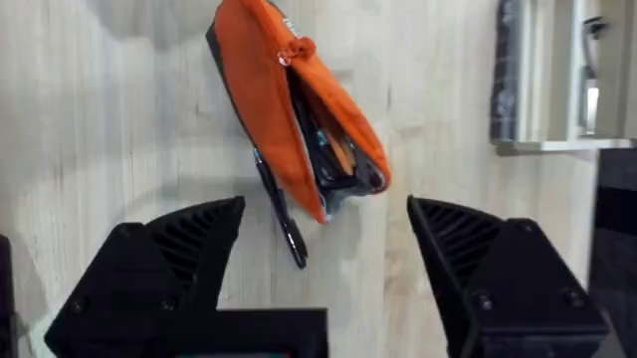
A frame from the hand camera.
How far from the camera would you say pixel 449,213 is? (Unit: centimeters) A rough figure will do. 18
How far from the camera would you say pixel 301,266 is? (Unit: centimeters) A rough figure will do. 41
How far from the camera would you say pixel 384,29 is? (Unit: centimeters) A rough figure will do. 41
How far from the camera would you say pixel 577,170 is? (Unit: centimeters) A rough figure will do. 50
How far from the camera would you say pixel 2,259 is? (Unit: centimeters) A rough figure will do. 34
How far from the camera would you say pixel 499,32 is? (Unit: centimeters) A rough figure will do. 44
